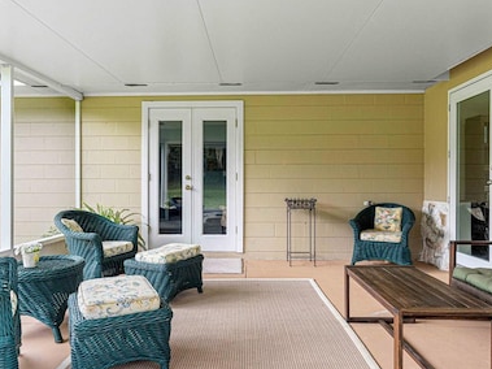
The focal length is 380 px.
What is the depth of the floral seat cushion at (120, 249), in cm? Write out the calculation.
Opposite edges: (103, 248), (134, 246)
Physical size ≈ 32.3 cm
Apparent size = √((134 − 103)² + (248 − 246)²) = 31 px
Depth = focal length × physical size / apparent size = 380 × 32.3 / 31 = 395.9 cm
